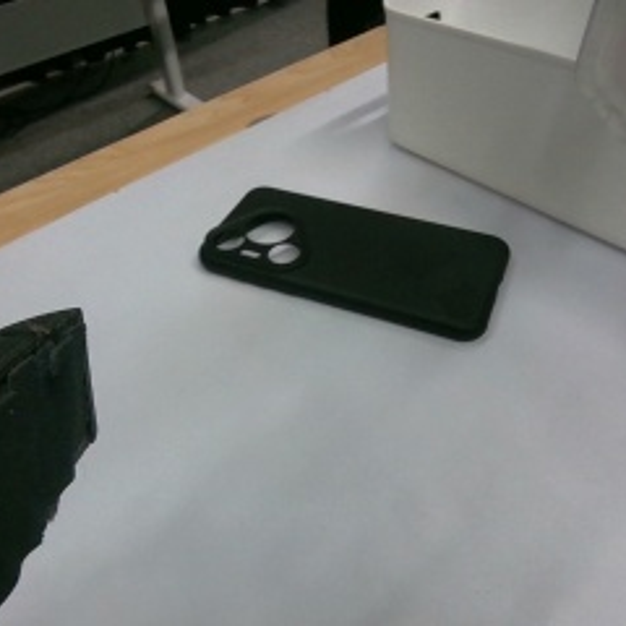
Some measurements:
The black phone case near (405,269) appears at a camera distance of 29.9 cm.
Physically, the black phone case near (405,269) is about 15.6 cm in length.
